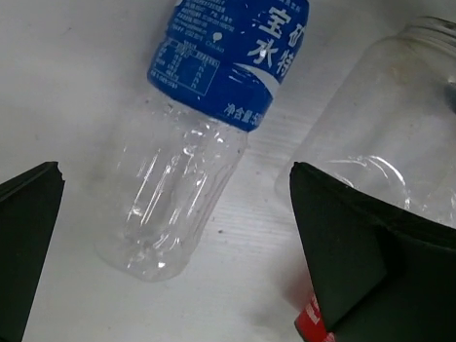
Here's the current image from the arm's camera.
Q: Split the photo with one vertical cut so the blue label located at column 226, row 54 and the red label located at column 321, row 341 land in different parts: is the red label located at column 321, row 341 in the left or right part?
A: right
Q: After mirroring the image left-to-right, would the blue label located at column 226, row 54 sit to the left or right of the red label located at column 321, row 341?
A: right
